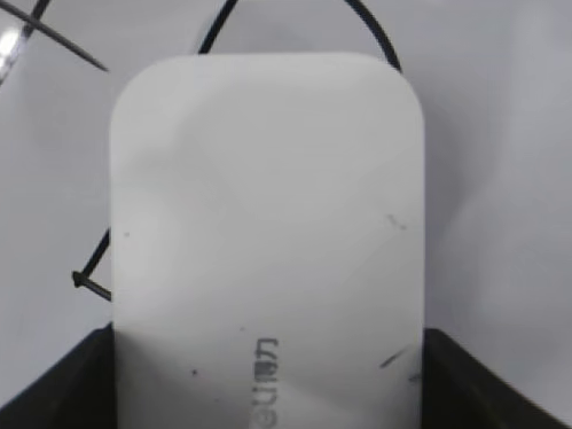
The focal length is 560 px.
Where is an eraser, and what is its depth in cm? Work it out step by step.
Pixel: (268, 246)
Opposite edges: (114, 298), (423, 298)
Apparent span = 423 - 114 = 309 px
Physical span ~ 5.9 cm
Depth = focal length * physical span / apparent span = 560 * 5.9 / 309 = 10.7 cm
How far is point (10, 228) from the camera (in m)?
0.15
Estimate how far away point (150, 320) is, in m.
0.11
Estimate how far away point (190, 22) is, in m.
0.14
